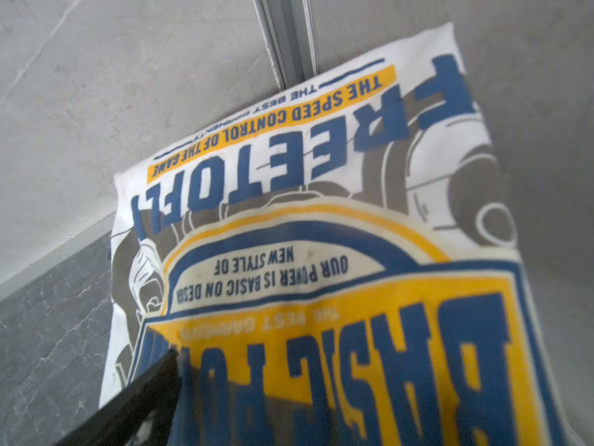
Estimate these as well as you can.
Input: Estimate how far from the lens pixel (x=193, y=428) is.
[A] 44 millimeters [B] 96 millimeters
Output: B
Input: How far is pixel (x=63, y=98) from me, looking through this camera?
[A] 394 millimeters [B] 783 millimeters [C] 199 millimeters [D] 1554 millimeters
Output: C
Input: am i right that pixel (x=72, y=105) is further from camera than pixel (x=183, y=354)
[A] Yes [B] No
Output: A
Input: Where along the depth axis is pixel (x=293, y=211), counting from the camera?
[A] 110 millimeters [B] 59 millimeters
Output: A
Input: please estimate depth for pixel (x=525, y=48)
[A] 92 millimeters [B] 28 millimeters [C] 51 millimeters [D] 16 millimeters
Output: A
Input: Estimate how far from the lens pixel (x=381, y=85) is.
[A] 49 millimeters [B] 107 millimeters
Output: B
